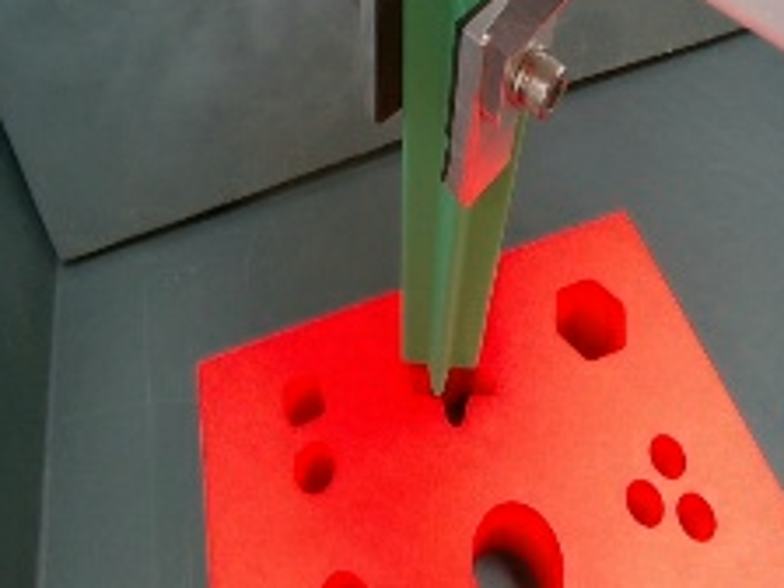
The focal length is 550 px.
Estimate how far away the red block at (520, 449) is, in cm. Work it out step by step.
Physical span ≈ 23.6 cm
Edges: (204, 449), (757, 449)
Span in the image = 757 - 204 = 553 px
Distance = focal length * physical span / span in the image = 550 * 23.6 / 553 = 23.5 cm
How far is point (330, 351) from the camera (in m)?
0.26
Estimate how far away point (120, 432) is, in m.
0.30
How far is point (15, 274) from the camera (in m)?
0.31
